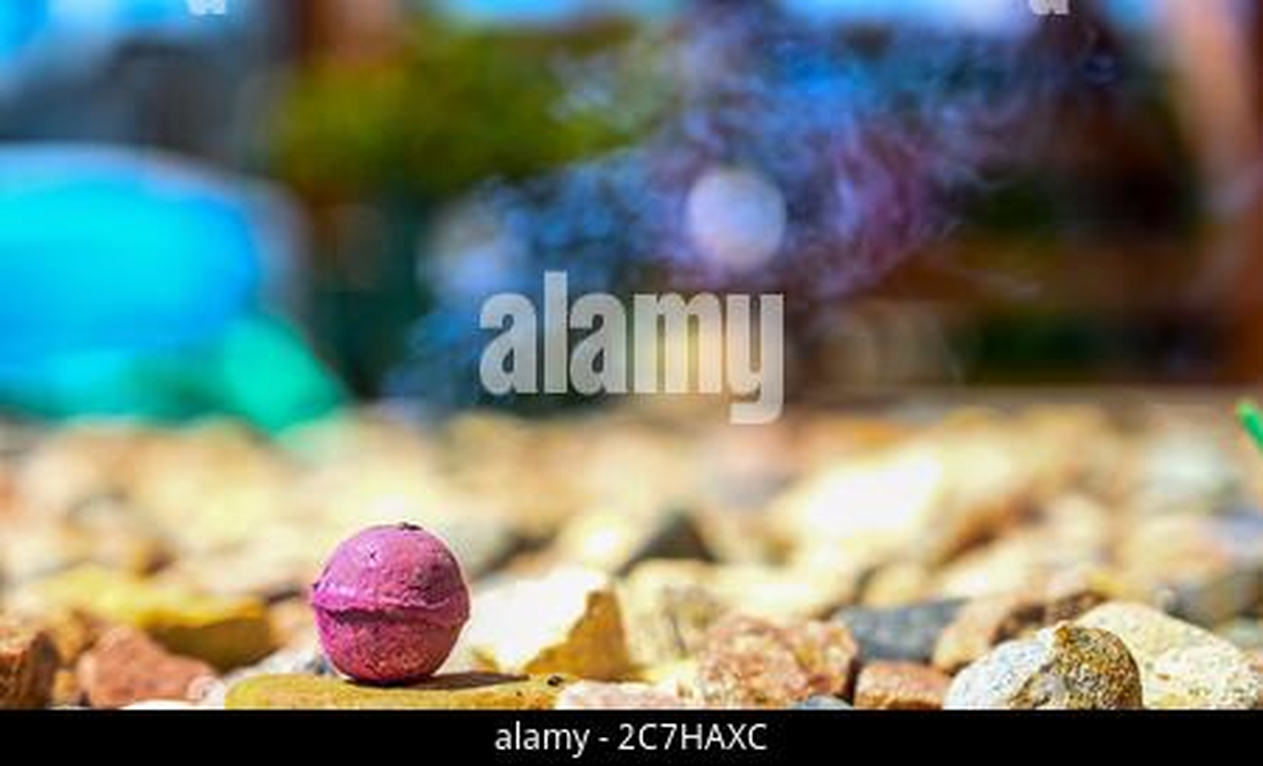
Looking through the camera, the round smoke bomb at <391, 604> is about 60.3 centimeters away.
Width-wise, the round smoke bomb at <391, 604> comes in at 3.0 centimeters.
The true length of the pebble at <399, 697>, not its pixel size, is 6.2 centimeters.
